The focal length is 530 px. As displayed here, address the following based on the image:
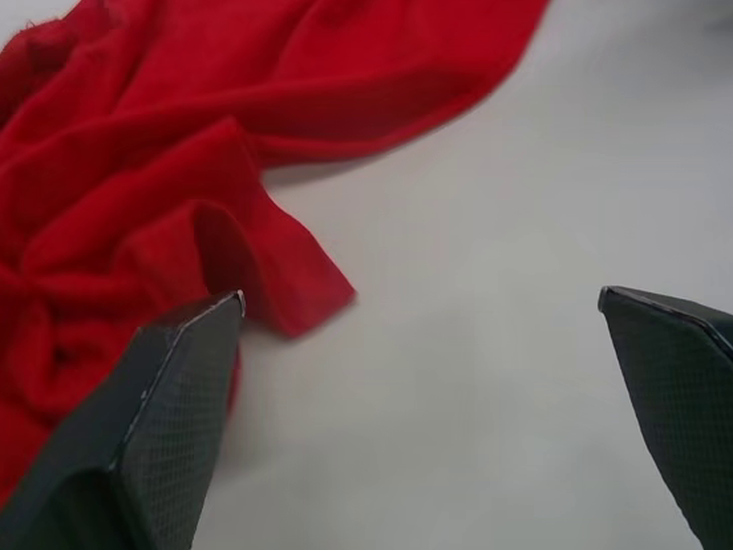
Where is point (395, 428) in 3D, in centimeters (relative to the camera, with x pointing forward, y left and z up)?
(13.9, -0.7, -4.0)

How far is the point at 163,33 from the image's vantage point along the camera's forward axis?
0.248 meters

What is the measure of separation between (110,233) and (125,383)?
10.8cm

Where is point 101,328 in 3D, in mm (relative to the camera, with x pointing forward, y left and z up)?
(144, 73, -15)

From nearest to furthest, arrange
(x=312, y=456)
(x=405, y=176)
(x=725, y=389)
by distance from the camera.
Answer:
(x=725, y=389) < (x=312, y=456) < (x=405, y=176)

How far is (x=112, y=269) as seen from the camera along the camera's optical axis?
150mm

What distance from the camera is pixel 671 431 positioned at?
0.079 metres

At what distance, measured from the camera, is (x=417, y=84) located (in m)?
0.210

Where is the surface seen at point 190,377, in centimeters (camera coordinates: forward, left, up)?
(7.2, 2.4, -1.4)

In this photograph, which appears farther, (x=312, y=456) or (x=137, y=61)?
(x=137, y=61)

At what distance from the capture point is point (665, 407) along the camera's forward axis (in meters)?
0.080

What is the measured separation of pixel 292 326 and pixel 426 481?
0.061 m

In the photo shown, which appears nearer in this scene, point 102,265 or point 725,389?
point 725,389

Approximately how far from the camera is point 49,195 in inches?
6.29

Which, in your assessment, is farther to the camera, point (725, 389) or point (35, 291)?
point (35, 291)

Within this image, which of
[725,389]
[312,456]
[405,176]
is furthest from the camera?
[405,176]

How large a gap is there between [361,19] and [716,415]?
0.233m

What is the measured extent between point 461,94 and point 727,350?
0.535 ft

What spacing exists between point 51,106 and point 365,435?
165 mm

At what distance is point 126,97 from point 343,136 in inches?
3.42

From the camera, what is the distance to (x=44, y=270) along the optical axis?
15.5 centimetres

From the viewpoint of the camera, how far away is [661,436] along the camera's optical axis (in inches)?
3.22

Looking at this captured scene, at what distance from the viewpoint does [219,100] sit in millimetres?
198
